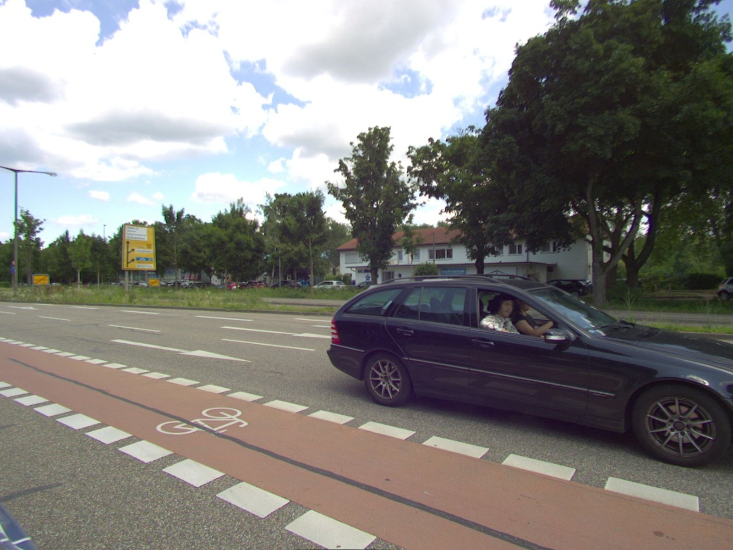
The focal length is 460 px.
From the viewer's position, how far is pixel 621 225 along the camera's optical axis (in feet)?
131

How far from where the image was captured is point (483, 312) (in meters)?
5.67

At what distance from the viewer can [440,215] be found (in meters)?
39.8

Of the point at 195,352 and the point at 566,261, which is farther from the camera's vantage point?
the point at 566,261

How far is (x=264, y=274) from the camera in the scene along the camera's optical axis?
75.1m

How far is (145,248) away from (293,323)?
35.2 metres

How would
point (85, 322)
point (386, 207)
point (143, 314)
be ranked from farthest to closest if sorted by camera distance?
point (386, 207) → point (143, 314) → point (85, 322)

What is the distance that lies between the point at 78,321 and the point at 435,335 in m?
15.9

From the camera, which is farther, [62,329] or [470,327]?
[62,329]

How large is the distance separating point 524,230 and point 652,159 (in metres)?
6.53

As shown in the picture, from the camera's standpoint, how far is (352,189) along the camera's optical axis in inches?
1584

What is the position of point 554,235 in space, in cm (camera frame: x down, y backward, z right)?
(-201, -2414, 972)

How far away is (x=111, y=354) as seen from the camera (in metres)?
8.87

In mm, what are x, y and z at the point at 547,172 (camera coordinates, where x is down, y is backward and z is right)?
(-4289, -19937, 7722)

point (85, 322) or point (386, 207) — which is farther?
point (386, 207)

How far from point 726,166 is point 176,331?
2644cm

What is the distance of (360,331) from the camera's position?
17.7 feet

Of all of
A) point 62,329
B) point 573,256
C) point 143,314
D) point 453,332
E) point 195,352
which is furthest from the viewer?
point 573,256

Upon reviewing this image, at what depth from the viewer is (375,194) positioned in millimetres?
40937

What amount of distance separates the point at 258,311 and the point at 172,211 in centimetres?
3392

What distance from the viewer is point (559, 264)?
169 feet

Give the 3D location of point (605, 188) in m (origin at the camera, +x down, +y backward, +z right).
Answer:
(-3.71, -20.54, 10.47)

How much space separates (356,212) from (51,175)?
25515 mm
